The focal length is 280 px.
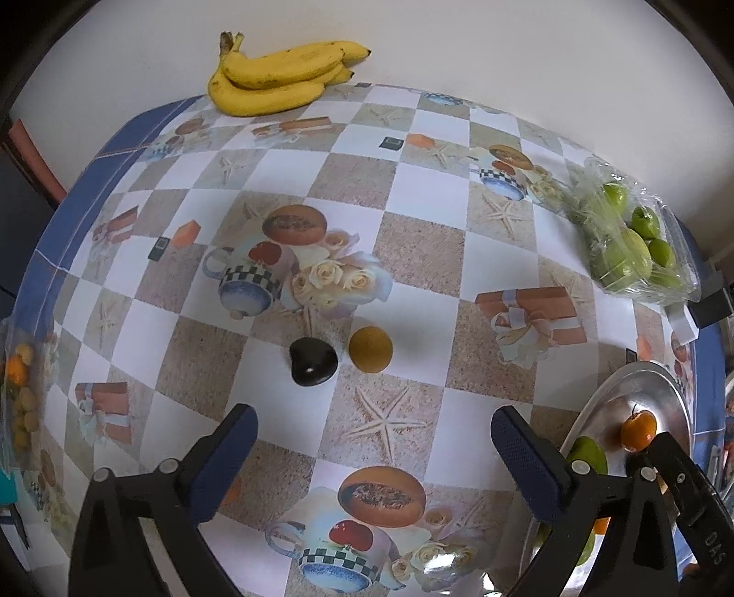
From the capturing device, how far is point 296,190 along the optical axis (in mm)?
214

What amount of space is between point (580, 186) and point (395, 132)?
0.202m

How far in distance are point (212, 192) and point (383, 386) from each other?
0.760 ft

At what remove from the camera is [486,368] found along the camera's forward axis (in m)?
0.172

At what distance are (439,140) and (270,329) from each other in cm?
24.6

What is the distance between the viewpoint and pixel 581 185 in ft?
0.669

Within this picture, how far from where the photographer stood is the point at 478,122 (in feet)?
0.851

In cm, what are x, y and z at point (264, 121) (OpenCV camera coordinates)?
(-12.9, -24.1, 25.7)

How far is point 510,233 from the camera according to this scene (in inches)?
8.12

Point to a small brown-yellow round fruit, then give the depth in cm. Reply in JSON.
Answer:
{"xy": [370, 349], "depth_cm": 16.0}

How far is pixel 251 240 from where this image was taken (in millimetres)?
198

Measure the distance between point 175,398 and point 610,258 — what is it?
356 millimetres

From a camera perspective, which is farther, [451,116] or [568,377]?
[451,116]

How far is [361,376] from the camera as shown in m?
0.169

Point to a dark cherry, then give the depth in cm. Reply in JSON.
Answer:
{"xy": [312, 361], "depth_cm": 15.1}

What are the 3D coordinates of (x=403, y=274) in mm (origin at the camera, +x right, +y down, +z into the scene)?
(22, -33, 191)

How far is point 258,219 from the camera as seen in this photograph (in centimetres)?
20.4

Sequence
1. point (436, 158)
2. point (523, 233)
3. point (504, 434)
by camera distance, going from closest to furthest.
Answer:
point (504, 434), point (523, 233), point (436, 158)

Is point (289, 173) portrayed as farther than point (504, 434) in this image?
Yes
